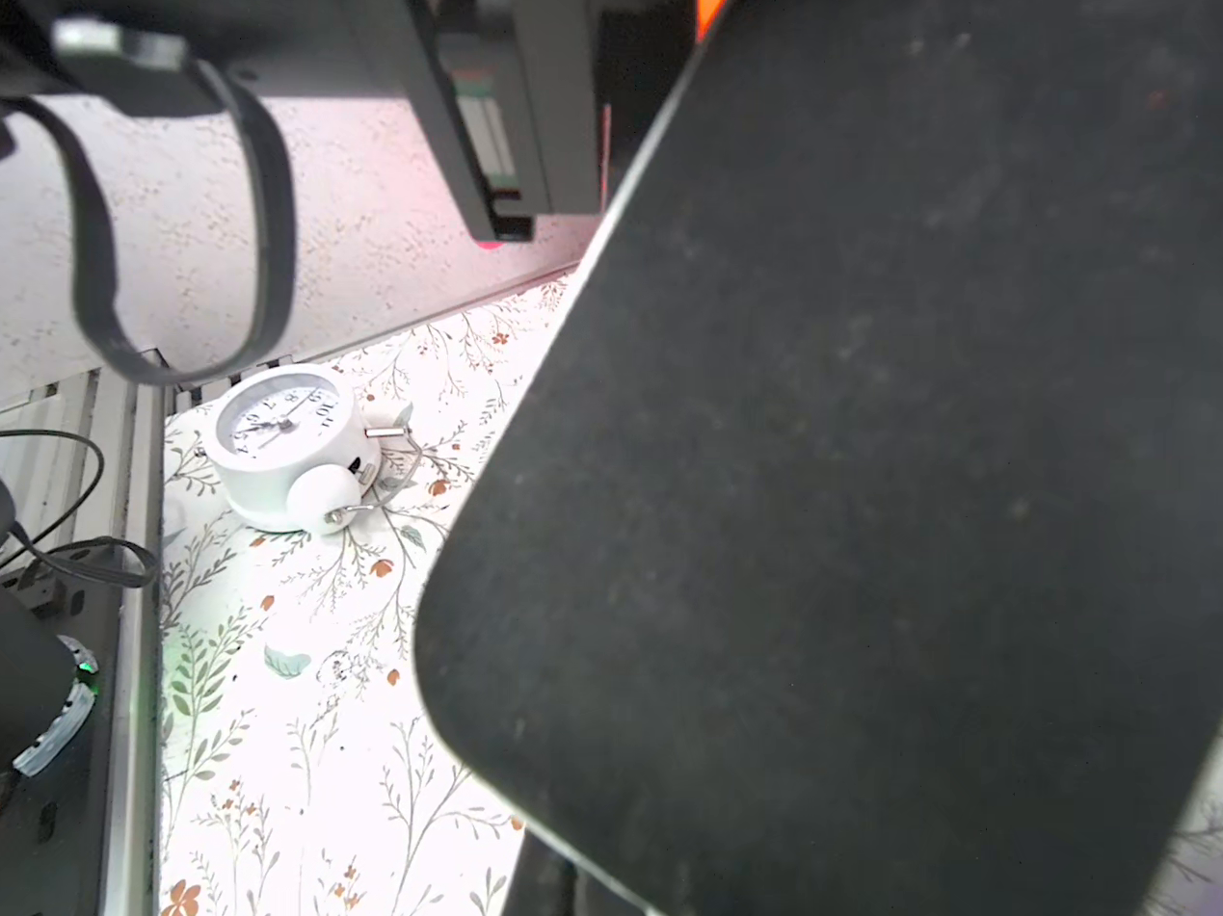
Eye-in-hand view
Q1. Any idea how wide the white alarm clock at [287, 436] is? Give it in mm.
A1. 105 mm or so.

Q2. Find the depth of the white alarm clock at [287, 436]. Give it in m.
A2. Estimated at 0.355 m.

